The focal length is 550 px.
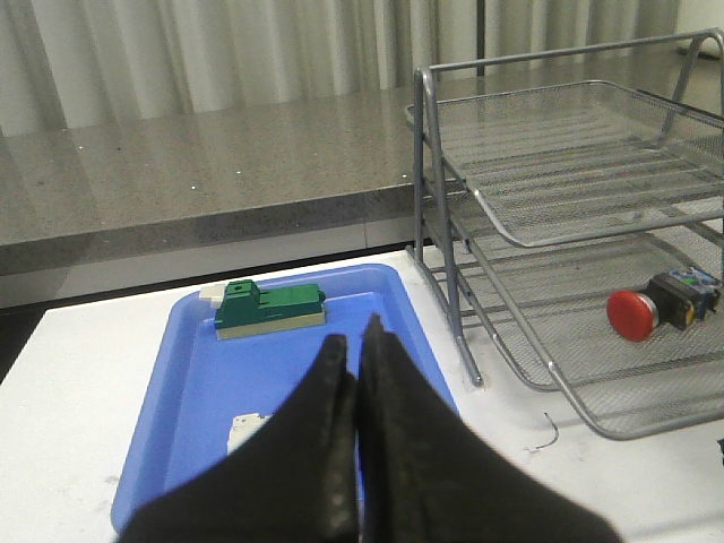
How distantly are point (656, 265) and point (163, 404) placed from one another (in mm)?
549

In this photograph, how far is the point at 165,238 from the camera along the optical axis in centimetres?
70.1

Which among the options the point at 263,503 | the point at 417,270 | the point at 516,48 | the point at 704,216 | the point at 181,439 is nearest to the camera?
the point at 263,503

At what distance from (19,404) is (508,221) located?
498mm

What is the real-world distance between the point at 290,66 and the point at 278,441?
1.287 m

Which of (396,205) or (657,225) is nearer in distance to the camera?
(657,225)

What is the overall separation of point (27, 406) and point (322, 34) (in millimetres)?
994

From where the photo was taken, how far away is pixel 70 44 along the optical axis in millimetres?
1148

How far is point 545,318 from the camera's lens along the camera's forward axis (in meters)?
0.581

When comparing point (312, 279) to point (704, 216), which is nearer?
point (704, 216)

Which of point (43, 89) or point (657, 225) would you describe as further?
point (43, 89)

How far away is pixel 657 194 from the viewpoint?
468 millimetres

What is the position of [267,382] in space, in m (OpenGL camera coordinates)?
(-0.092, -0.132, -0.536)

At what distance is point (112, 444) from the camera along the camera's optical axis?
0.489 meters

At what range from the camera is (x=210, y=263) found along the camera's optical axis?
0.728 m

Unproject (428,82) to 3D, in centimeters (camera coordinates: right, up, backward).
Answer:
(6.0, 15.1, -51.2)

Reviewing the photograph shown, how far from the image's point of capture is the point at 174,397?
0.515 metres

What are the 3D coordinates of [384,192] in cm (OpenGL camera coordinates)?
(2.7, 7.0, -72.1)

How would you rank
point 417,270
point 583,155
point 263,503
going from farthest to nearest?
point 417,270 > point 583,155 > point 263,503

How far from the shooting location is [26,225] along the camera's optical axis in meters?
0.717

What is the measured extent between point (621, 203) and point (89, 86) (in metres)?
1.121

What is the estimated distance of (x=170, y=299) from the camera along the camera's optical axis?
703 mm

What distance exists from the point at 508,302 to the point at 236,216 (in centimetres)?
39.4
